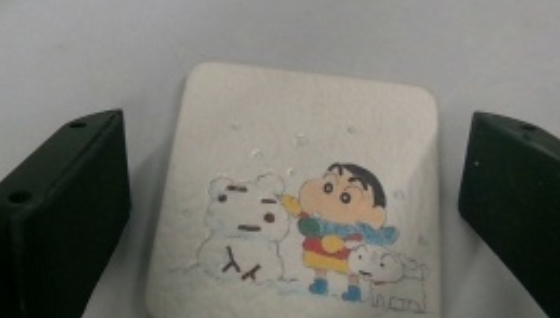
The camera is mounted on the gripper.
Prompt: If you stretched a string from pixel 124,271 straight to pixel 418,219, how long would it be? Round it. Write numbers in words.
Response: six centimetres

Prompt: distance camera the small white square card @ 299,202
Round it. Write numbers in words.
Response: ten centimetres

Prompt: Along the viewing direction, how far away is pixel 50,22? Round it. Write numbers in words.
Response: eleven centimetres

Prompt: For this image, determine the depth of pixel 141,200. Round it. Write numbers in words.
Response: ten centimetres

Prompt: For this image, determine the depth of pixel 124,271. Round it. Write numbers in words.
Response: ten centimetres

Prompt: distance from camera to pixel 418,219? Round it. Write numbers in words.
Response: ten centimetres

